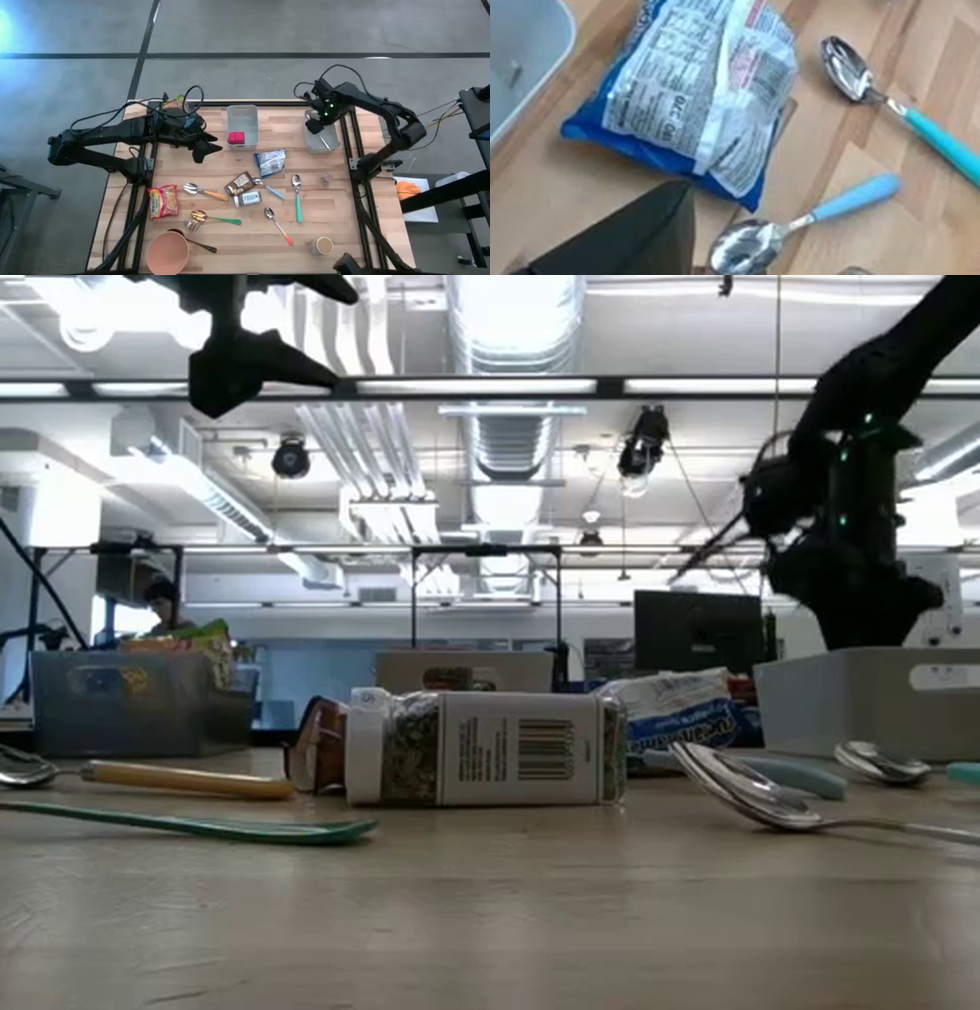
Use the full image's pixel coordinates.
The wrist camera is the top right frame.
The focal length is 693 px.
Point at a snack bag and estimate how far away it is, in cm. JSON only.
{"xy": [689, 77], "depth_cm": 37.9}
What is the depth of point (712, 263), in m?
0.39
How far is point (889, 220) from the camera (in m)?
0.47
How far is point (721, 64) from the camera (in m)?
0.39
